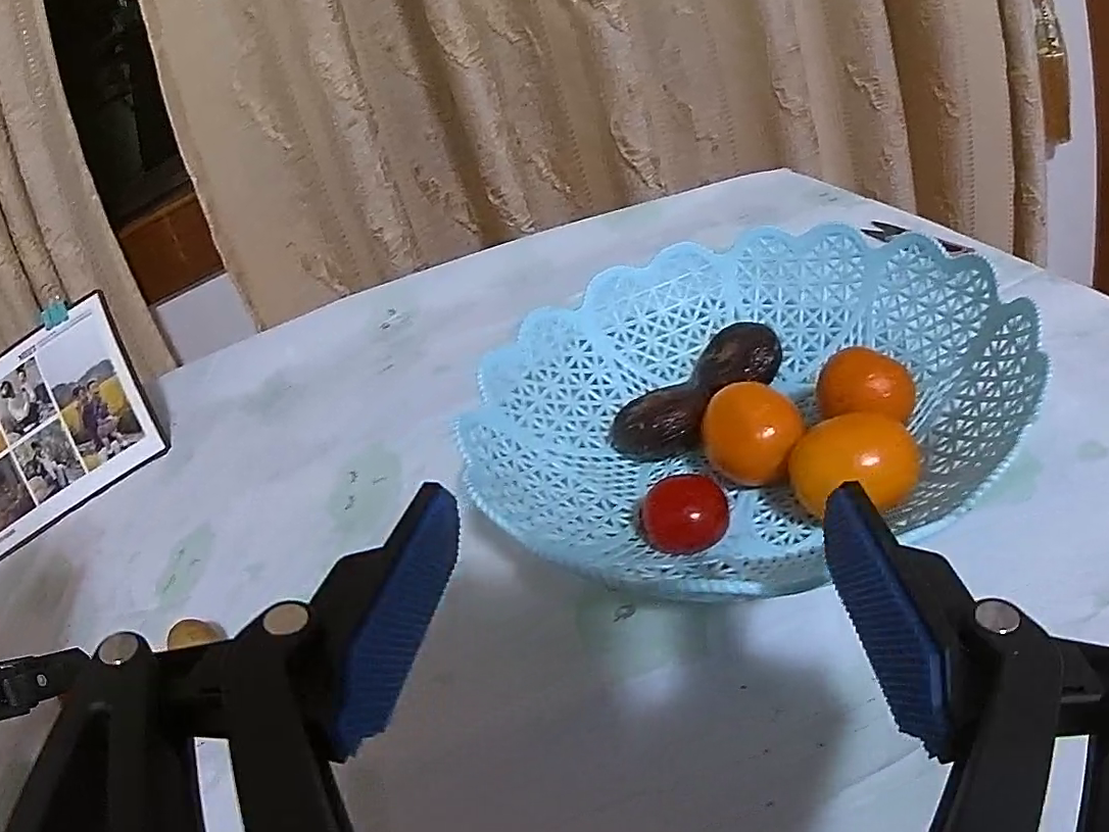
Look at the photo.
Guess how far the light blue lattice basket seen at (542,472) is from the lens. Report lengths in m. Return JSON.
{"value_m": 0.233}
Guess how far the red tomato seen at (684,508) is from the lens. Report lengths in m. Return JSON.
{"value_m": 0.206}
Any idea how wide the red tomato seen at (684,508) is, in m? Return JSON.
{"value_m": 0.030}
